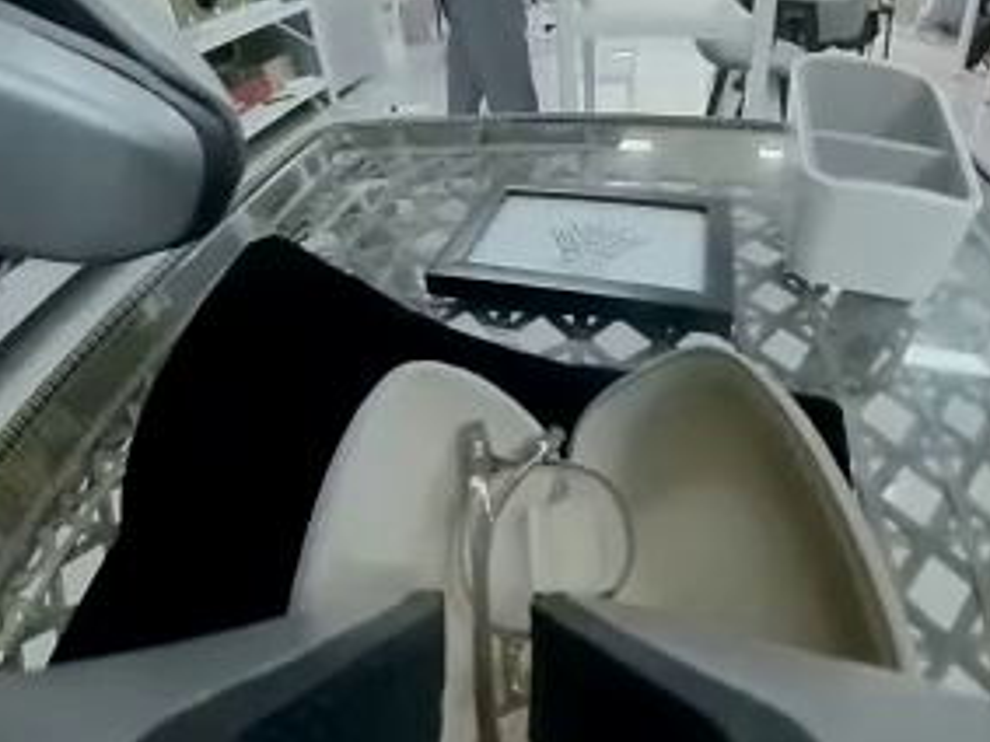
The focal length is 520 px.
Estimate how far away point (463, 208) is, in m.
0.368
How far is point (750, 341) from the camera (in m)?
0.245
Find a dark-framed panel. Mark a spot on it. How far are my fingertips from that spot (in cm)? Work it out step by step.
Where the fingertips would meet: pixel (457, 585), depth ≈ 10.7 cm
Dark-framed panel: pixel (582, 253), depth ≈ 27.6 cm
Forward = object depth − fingertip depth = 27.6 − 10.7 = 16.9 cm
Right of the fingertips ≈ 5.7 cm
Down from the fingertips ≈ -9.9 cm
Straight-line distance = √(forward² + right² + down²) = √(16.9² + 5.7² + (-9.9)²) = 20.4 cm
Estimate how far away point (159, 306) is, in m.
0.317
